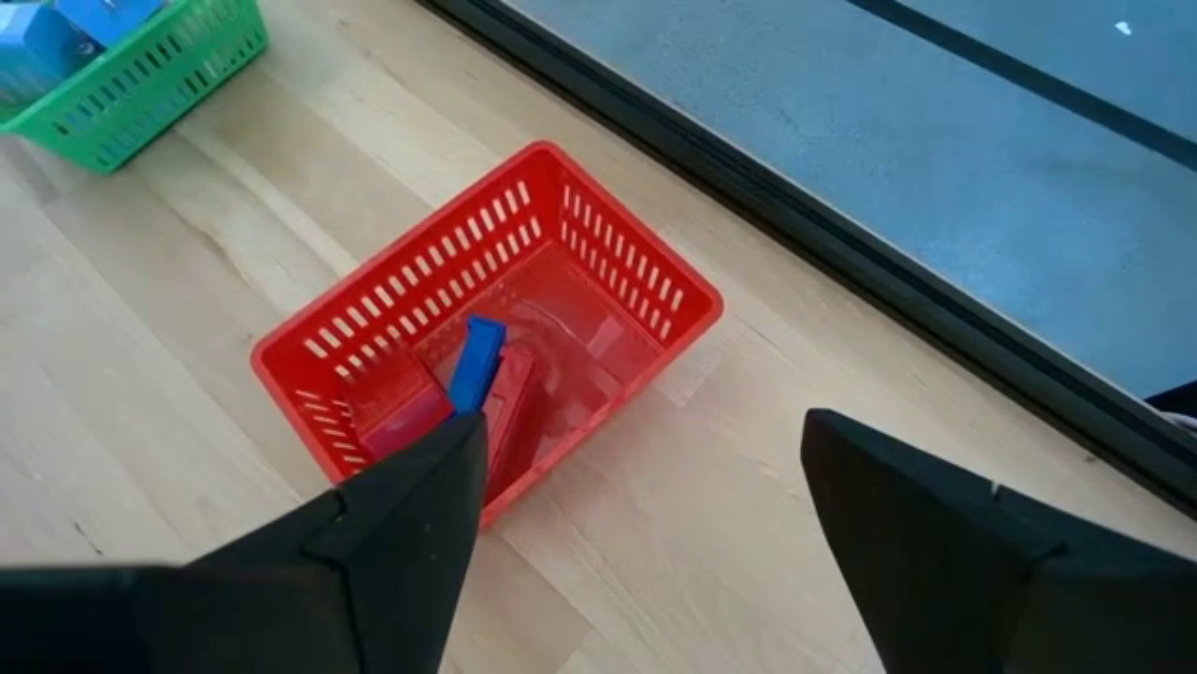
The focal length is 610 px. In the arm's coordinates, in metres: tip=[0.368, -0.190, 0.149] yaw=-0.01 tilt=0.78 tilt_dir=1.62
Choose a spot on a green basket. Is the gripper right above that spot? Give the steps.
Green basket: pixel (122, 100)
Spot straight below the gripper: (645, 531)
Offset right in the picture ≈ -0.267 m
Offset up in the picture ≈ 0.213 m
Picture right, in the arm's axes = (cos(yaw), sin(yaw)) = (cos(-0.01), sin(-0.01)) = (1.000, -0.010)
Picture up, in the arm's axes = (-sin(yaw), cos(yaw)) = (0.010, 1.000)
Move = offset right × picture right + offset up × picture up = -0.267 × (1.000, -0.010) + 0.213 × (0.010, 1.000) = (-0.265, 0.216) m
New position = tip + move = (0.368, -0.190) + (-0.265, 0.216) = (0.103, 0.026) m
Length of the move = √((-0.265)² + 0.216²) = 0.342 m
Lined up (within 0.02 m)? 0.342 ≥ 0.02, so no
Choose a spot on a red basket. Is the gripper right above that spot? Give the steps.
Red basket: pixel (533, 255)
Spot straight below the gripper: (645, 531)
Offset right in the picture ≈ -0.051 m
Offset up in the picture ≈ 0.131 m
Picture right, in the arm's axes = (cos(yaw), sin(yaw)) = (cos(-0.01), sin(-0.01)) = (1.000, -0.010)
Picture up, in the arm's axes = (-sin(yaw), cos(yaw)) = (0.010, 1.000)
Move = offset right × picture right + offset up × picture up = -0.051 × (1.000, -0.010) + 0.131 × (0.010, 1.000) = (-0.050, 0.132) m
New position = tip + move = (0.368, -0.190) + (-0.050, 0.132) = (0.318, -0.058) m
Length of the move = √((-0.050)² + 0.132²) = 0.141 m
Lined up (within 0.02 m)? 0.141 ≥ 0.02, so no
